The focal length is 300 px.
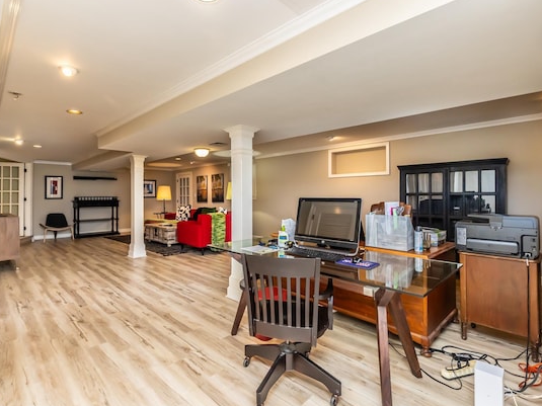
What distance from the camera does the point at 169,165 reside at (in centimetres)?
915

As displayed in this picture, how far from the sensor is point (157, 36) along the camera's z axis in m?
1.97

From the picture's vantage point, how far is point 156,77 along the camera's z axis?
2.63 m

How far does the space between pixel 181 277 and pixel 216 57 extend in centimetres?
310

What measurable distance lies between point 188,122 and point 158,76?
0.67 m

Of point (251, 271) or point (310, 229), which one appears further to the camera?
point (310, 229)

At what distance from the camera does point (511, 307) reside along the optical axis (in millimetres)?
2422

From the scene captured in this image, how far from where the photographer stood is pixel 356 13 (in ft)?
5.37

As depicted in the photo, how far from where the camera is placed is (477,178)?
427 cm

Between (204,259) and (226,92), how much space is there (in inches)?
147

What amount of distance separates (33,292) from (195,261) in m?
2.38

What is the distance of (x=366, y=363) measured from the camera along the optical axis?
7.17 ft

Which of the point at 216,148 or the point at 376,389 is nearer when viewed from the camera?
the point at 376,389

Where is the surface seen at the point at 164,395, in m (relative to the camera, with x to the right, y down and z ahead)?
(-0.64, 1.16, 1.76)

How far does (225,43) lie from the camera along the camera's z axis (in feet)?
6.87

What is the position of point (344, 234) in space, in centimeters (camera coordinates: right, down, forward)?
(57, 25, 240)

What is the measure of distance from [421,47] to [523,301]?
202cm

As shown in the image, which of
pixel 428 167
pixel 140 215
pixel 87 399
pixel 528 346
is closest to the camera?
pixel 87 399

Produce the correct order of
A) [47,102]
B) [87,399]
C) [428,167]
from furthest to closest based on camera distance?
[428,167], [47,102], [87,399]

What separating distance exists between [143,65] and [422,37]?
1998 millimetres

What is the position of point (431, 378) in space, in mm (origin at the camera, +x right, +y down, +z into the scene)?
(1042, 1149, 2033)

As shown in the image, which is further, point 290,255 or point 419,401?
point 290,255

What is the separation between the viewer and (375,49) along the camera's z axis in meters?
1.73
